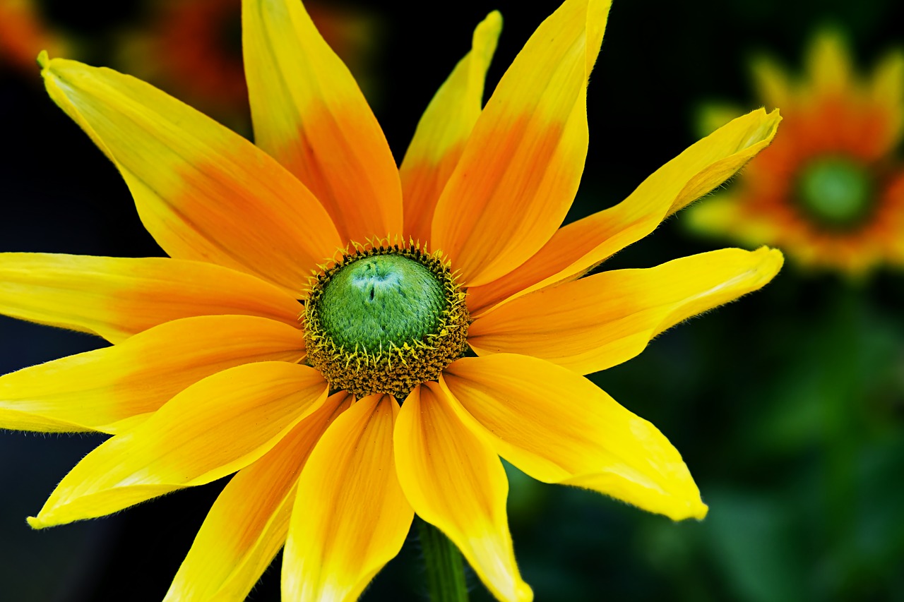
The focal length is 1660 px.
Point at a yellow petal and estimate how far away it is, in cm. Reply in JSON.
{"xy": [635, 209], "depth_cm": 19.0}
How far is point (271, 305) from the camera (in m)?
0.20
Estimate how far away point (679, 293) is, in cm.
18.3
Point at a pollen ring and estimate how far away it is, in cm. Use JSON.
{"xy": [384, 320], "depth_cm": 19.2}
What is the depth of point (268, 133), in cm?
20.6
